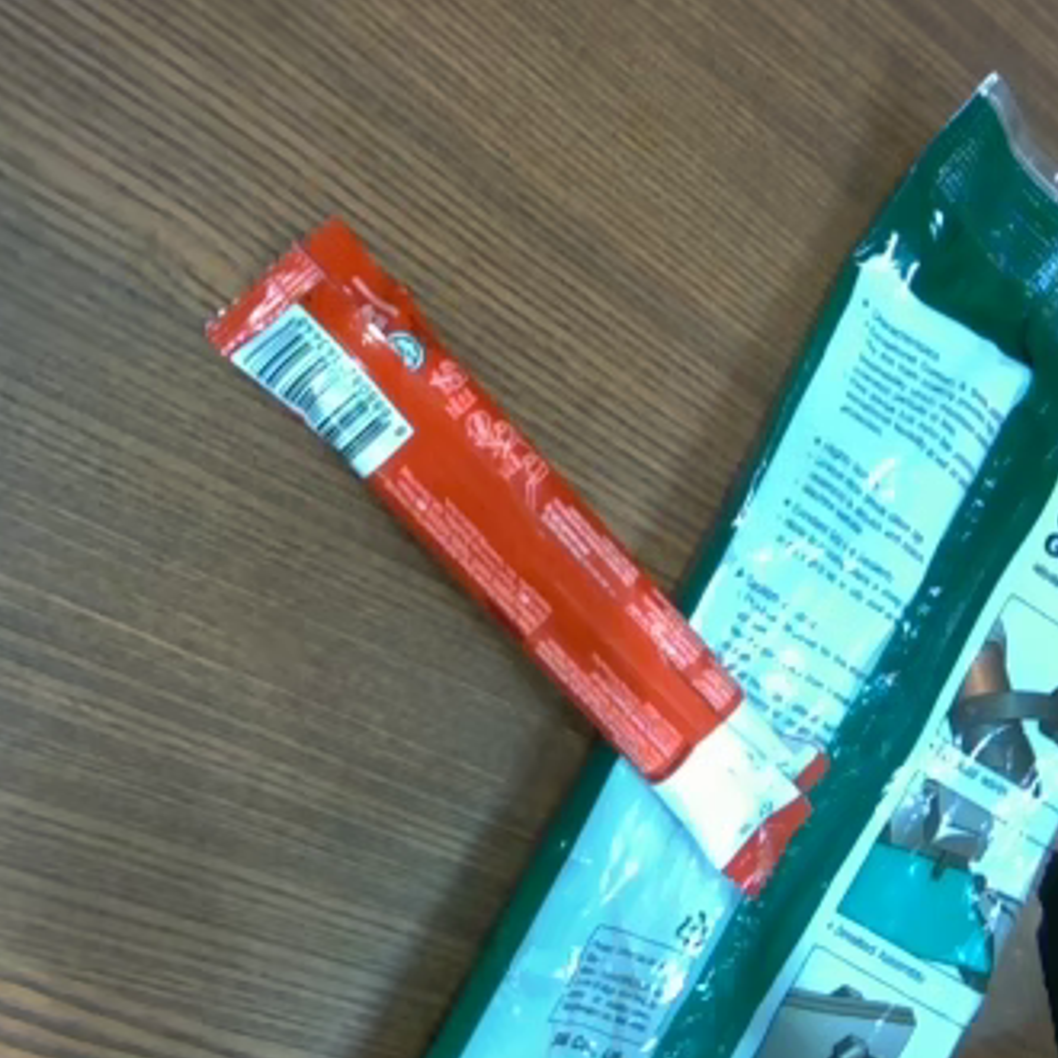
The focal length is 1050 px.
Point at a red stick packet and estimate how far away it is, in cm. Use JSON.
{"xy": [322, 331], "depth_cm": 19.3}
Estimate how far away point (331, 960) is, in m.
0.21
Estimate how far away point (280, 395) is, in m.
0.19
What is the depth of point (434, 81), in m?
0.20
